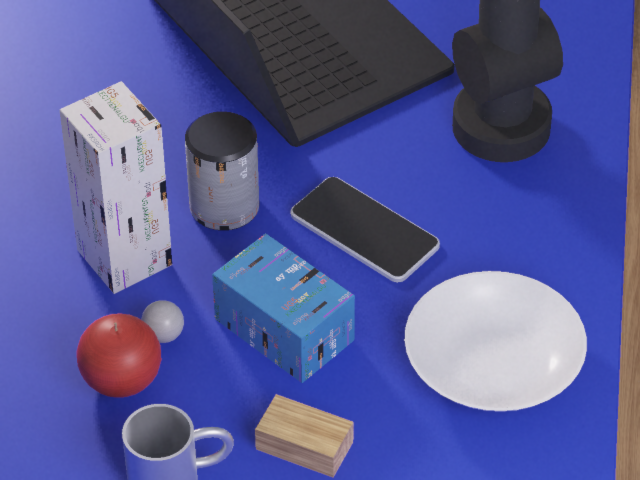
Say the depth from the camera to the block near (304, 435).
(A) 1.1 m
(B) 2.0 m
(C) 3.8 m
(B)
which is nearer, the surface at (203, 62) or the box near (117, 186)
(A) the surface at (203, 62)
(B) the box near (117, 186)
(B)
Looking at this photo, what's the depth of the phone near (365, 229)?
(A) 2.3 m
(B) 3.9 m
(A)
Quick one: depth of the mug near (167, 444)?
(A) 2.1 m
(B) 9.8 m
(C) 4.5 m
(A)
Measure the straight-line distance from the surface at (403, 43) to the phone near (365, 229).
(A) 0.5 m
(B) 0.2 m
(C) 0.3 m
(C)
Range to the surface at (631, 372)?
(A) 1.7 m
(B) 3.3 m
(B)
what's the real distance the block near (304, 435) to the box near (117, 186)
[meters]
0.3 m
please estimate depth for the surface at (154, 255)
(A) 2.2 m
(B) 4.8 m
(A)
